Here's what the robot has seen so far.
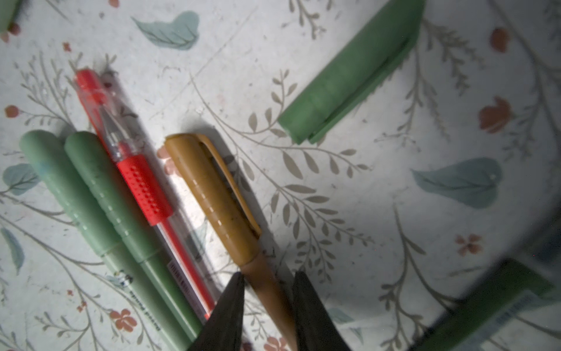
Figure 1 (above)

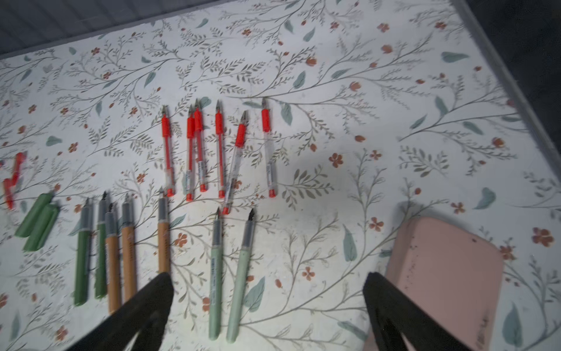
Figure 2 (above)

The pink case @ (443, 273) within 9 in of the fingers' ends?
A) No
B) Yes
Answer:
B
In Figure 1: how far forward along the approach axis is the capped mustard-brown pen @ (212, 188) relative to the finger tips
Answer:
0.3 in
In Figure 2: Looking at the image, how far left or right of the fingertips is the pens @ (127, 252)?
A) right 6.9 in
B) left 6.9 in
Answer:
B
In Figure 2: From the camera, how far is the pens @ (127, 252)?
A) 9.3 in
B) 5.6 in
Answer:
A
